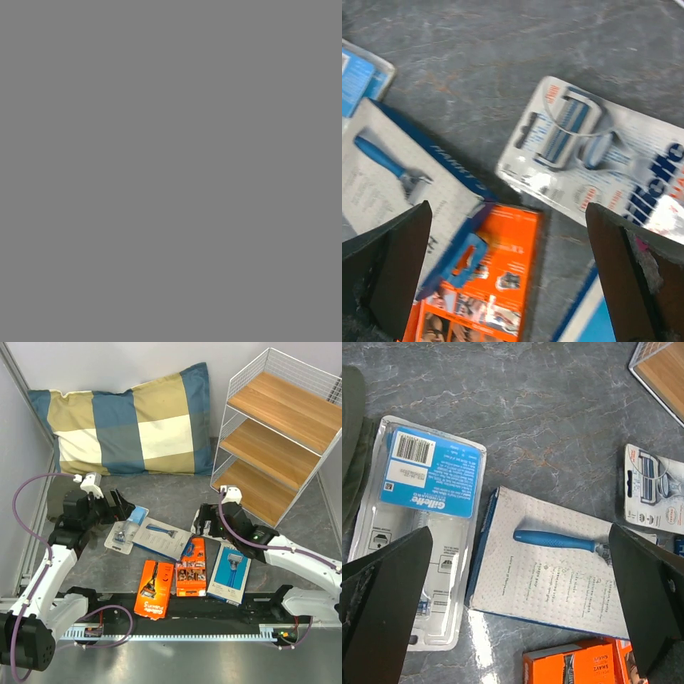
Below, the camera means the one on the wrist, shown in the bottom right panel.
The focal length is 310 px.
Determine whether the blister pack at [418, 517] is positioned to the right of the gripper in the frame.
No.
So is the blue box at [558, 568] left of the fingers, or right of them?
It's right for the blue box at [558, 568].
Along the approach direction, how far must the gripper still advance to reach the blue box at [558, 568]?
Estimated 0.053 m.
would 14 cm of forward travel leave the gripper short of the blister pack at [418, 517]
No.
